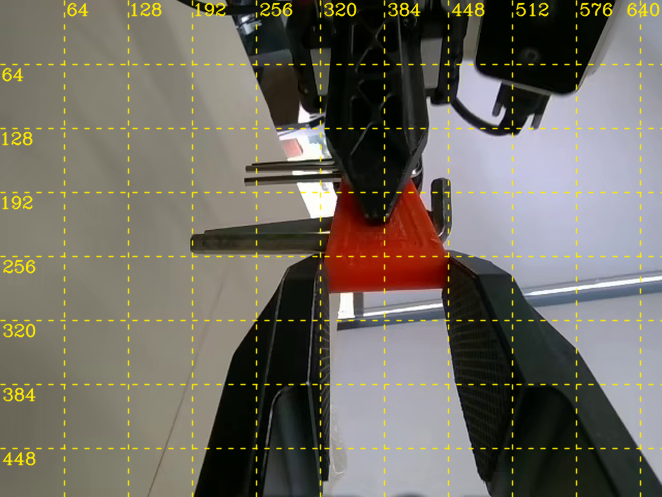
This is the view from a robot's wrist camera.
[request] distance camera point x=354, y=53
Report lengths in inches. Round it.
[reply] 4 inches.
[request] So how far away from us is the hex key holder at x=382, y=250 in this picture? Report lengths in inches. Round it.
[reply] 4 inches.
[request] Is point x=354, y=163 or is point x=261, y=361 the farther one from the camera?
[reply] Point x=354, y=163.
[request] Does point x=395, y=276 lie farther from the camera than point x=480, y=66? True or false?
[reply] False.
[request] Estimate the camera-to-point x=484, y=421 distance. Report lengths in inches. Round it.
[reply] 3 inches.
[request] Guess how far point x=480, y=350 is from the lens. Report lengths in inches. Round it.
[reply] 3 inches.
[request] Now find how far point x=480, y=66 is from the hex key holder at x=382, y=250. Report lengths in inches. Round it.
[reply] 4 inches.
